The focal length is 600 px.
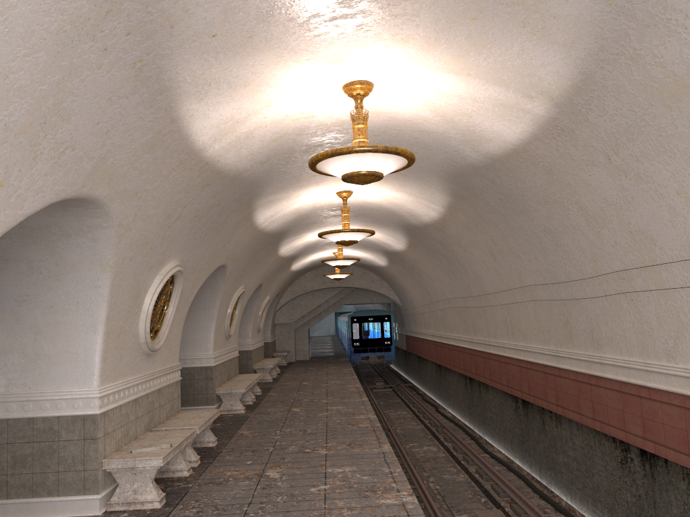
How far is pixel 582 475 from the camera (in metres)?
8.10

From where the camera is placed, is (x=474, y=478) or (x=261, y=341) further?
(x=261, y=341)

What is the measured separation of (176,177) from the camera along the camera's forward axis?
591cm

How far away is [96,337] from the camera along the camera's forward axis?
602cm

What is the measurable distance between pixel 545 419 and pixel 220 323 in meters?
6.65

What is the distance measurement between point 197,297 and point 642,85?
9.29 meters

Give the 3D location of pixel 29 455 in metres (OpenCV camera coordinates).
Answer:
(-3.12, 1.95, 5.91)

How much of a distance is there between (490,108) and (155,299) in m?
4.41

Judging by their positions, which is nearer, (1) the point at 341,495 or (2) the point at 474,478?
(1) the point at 341,495

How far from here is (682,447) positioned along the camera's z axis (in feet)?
18.3

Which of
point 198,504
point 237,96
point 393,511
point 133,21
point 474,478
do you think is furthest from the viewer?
point 474,478

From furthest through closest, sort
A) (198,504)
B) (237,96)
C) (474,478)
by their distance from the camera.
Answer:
(474,478), (198,504), (237,96)

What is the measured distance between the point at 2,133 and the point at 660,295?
552cm

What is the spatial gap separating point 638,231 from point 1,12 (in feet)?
17.2

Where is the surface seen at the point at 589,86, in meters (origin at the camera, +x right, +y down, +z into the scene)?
(1.87, -1.31, 4.56)

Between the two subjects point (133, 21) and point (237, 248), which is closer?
point (133, 21)

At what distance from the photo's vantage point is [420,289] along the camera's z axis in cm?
1841

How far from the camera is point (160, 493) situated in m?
6.13

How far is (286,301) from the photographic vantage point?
24.6 metres

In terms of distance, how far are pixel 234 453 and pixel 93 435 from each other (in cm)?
275

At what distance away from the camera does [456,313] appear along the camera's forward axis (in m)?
14.8

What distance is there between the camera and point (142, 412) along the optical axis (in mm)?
7353

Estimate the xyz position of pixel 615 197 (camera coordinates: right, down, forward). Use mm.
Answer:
(2530, -570, 5588)
